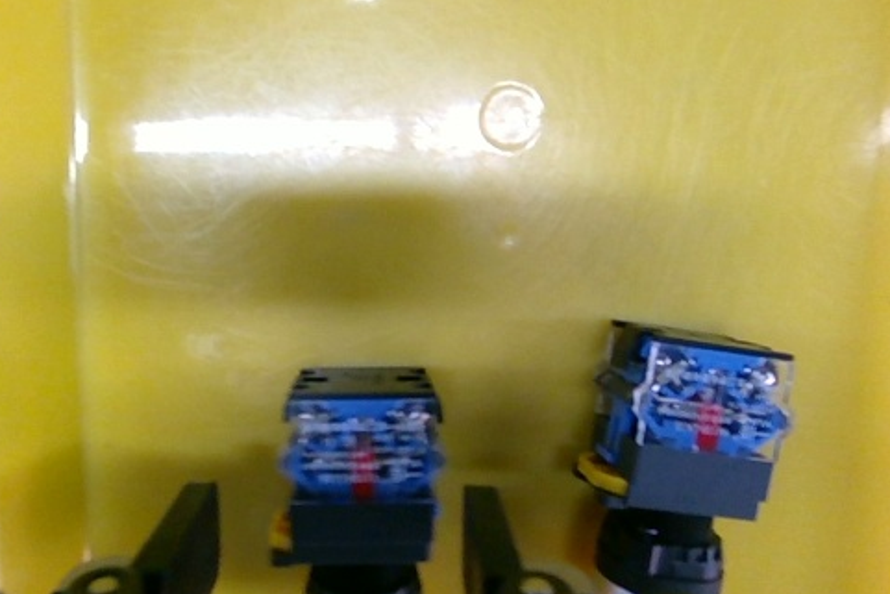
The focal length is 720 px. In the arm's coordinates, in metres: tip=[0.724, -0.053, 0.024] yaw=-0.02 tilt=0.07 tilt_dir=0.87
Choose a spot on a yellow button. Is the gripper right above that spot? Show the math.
Yellow button: at (361, 457)
Where the gripper would land: (344, 524)
Gap right in the image: about 0.004 m
Gap up in the image: about 0.017 m
Image right, in the arm's axes = (cos(yaw), sin(yaw)) = (cos(-0.02), sin(-0.02)) = (1.000, -0.020)
Image up, in the arm's axes = (-sin(yaw), cos(yaw)) = (0.020, 1.000)
Move = gap right * image right + gap up * image up = 0.004 * (1.000, -0.020) + 0.017 * (0.020, 1.000) = (0.004, 0.017) m
New position = tip + move = (0.724, -0.053) + (0.004, 0.017) = (0.728, -0.036) m
Length of the move = sqrt(0.004^2 + 0.017^2) = 0.017 m
Lined up (within 0.02 m)? 0.017 < 0.02, so yes
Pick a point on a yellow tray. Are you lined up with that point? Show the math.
Yellow tray: at (443, 95)
Where the gripper would land: (344, 524)
Gap right in the image: about 0.025 m
Gap up in the image: about 0.101 m
Image right, in the arm's axes = (cos(yaw), sin(yaw)) = (cos(-0.02), sin(-0.02)) = (1.000, -0.020)
Image up, in the arm's axes = (-sin(yaw), cos(yaw)) = (0.020, 1.000)
Move = gap right * image right + gap up * image up = 0.025 * (1.000, -0.020) + 0.101 * (0.020, 1.000) = (0.027, 0.101) m
New position = tip + move = (0.724, -0.053) + (0.027, 0.101) = (0.751, 0.048) m
Length of the move = sqrt(0.027^2 + 0.101^2) = 0.105 m
Lined up (within 0.02 m)? 0.105 >= 0.02, so no
